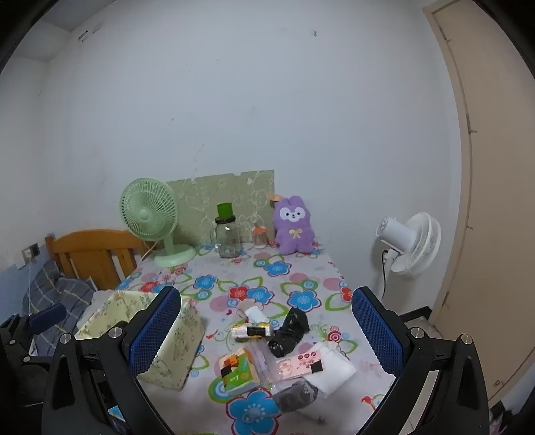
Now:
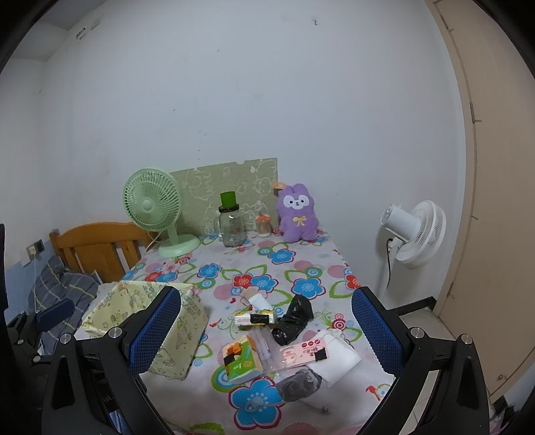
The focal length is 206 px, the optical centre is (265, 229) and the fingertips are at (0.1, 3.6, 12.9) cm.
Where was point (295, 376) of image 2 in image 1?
[291, 388]
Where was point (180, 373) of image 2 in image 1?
[177, 384]
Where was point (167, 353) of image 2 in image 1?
[164, 364]
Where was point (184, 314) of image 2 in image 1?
[181, 326]
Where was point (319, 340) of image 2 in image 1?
[315, 352]
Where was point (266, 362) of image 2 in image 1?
[263, 374]
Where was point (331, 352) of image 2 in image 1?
[327, 364]
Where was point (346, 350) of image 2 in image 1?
[342, 362]
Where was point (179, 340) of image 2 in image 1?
[176, 351]
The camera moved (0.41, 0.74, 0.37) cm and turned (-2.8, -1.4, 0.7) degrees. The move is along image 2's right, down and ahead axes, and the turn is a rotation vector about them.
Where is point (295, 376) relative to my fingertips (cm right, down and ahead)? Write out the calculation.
In image 1: (291, 388)
Lens distortion: too large to triangulate
Depth by eye: about 21.5 cm
Right of the camera: about 3.8 cm
Down from the camera: about 19.1 cm
Offset = (right, down, depth) - fingertips = (3.8, 19.1, 21.5) - (0.1, 3.6, 12.9) = (3.7, 15.5, 8.6) cm
Between the fingers? no
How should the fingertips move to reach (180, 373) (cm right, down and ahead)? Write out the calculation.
In image 1: (177, 384)
Lens distortion: too large to triangulate
Depth by eye: about 24.4 cm
Right of the camera: about -13.4 cm
Down from the camera: about 22.7 cm
Offset = (right, down, depth) - fingertips = (-13.4, 22.7, 24.4) - (0.1, 3.6, 12.9) = (-13.5, 19.1, 11.5) cm
Between the fingers? no
